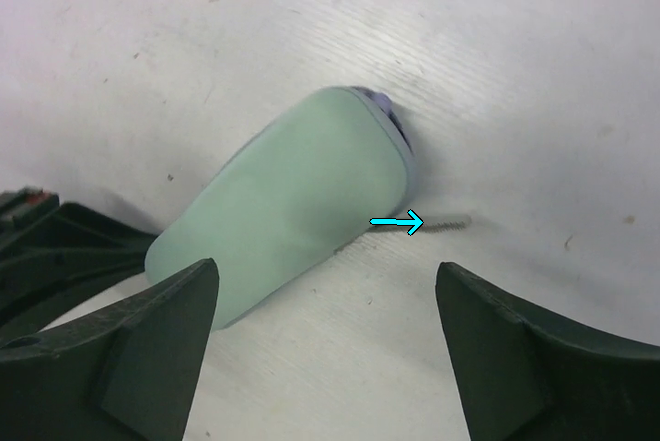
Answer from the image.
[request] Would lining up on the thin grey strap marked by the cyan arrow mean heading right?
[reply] yep
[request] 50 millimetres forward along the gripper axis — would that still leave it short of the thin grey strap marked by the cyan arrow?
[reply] yep
